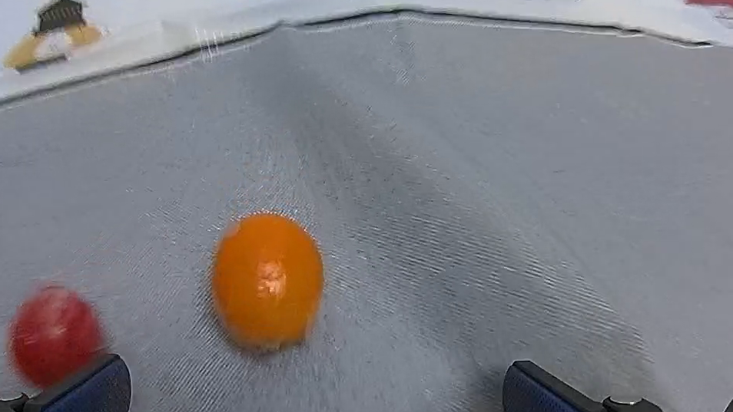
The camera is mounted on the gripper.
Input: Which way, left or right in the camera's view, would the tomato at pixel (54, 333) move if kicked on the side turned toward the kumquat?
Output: left
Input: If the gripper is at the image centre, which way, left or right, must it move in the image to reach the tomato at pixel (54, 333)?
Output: left
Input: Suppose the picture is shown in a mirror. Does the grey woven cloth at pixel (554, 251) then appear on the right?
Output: no
